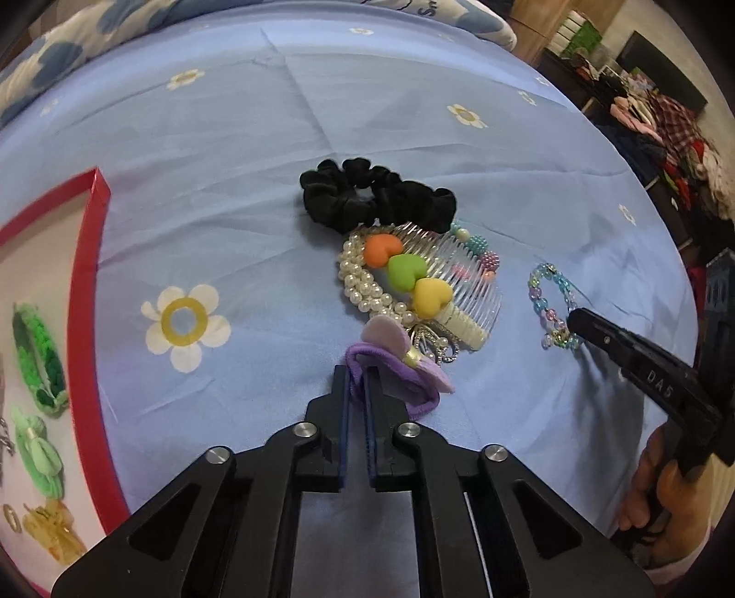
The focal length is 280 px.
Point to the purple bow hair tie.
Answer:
(399,373)

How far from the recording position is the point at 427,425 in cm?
12.2

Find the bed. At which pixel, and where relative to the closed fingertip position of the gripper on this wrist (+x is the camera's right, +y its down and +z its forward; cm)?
[230, 183], offset (-7.9, -11.1, 2.7)

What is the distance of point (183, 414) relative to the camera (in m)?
0.104

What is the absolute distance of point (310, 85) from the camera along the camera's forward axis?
0.714 feet

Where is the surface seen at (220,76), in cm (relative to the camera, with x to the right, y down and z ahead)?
(-14.5, -24.6, 20.8)

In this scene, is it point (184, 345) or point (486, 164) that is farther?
point (486, 164)

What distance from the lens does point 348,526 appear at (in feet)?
0.317

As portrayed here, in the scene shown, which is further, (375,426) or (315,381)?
(315,381)

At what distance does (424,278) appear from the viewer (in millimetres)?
130

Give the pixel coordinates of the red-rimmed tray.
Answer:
(89, 294)

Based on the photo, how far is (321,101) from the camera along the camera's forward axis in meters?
0.208

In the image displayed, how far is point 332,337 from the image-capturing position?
0.133 metres

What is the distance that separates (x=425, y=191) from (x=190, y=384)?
0.489ft

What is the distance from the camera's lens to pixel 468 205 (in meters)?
0.189

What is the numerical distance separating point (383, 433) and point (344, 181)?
0.132m

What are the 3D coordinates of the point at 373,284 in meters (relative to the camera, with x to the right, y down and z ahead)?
(0.009, -0.009, 0.136)

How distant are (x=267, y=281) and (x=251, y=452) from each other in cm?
8.7

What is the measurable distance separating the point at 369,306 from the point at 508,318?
0.297 ft

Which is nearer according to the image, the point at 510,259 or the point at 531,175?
the point at 510,259
